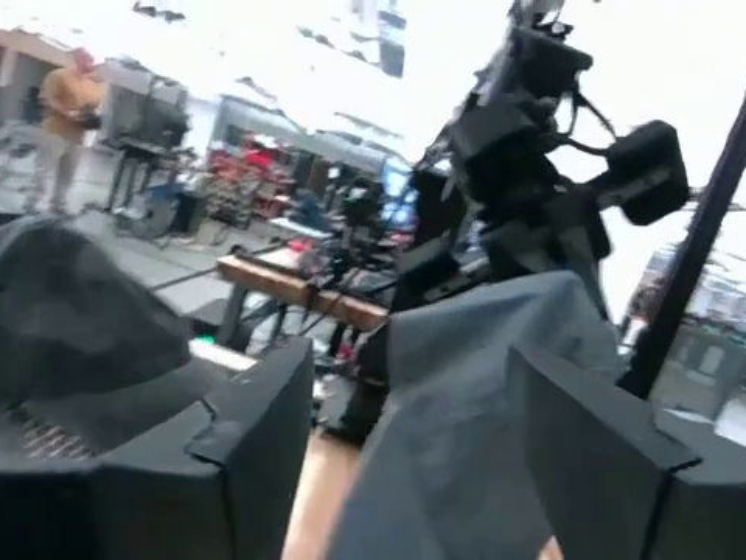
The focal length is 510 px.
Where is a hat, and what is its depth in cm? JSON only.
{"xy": [34, 329], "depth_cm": 34.3}
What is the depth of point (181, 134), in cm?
492.0
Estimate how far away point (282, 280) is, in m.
1.862
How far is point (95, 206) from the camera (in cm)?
470.3
